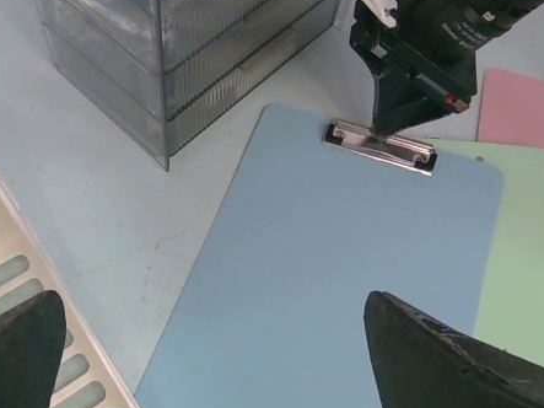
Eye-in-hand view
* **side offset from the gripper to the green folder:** right 25.2 cm
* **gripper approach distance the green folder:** 12.9 cm
